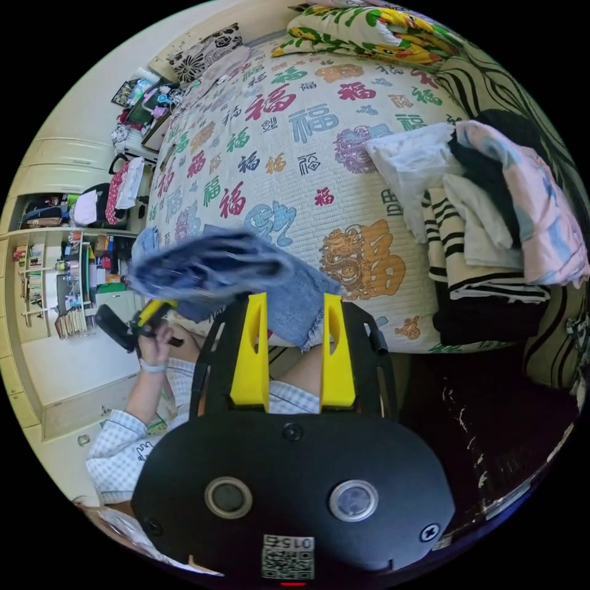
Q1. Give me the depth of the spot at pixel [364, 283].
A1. The distance from the camera to the spot at pixel [364, 283] is 15.9 in.

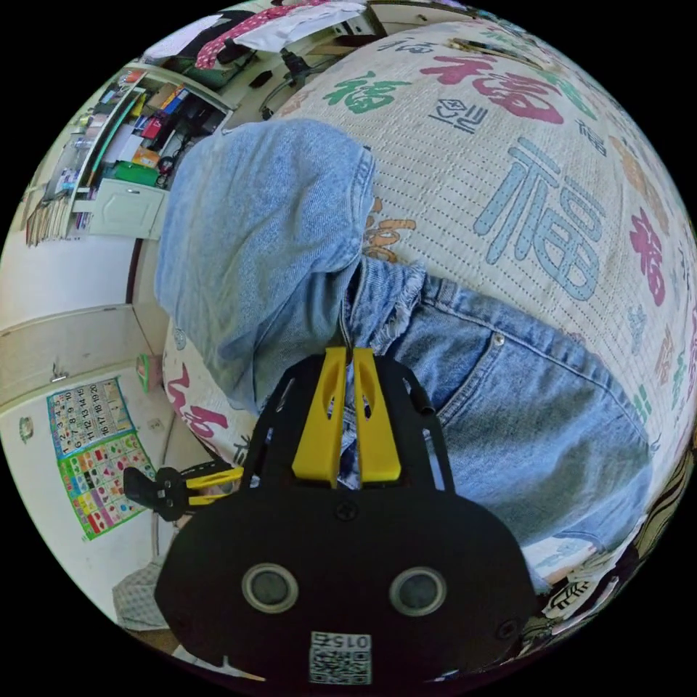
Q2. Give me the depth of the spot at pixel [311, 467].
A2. The distance from the camera to the spot at pixel [311, 467] is 2.4 in.

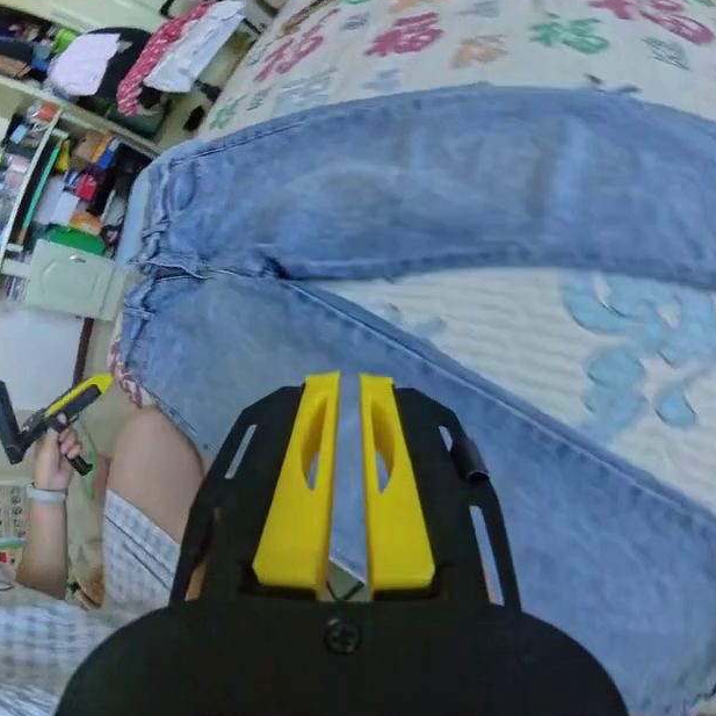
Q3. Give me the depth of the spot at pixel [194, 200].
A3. The distance from the camera to the spot at pixel [194, 200] is 20.1 in.

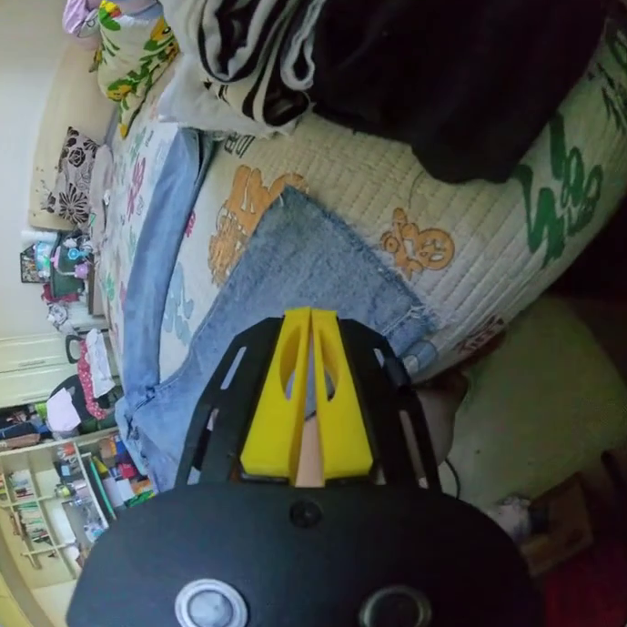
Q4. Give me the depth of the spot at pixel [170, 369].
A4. The distance from the camera to the spot at pixel [170, 369] is 23.4 in.

